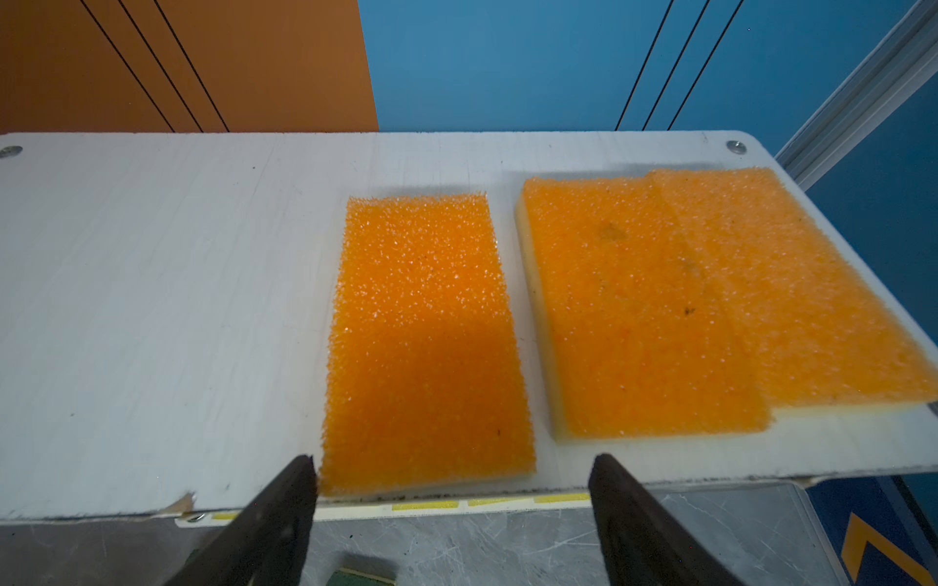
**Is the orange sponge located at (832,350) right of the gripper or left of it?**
Right.

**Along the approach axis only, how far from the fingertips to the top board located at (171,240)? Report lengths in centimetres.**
9.9 cm.

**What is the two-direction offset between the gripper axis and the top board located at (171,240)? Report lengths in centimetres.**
Left: 14.5 cm / up: 3.0 cm.

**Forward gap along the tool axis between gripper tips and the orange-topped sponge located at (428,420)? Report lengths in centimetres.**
1.5 cm.

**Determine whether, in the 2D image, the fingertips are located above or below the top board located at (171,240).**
Below.

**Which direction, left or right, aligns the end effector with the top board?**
Left.

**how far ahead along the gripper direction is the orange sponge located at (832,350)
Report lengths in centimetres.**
3.5 cm.

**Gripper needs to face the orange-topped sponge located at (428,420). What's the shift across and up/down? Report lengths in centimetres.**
Left: 0.9 cm / up: 0.3 cm.

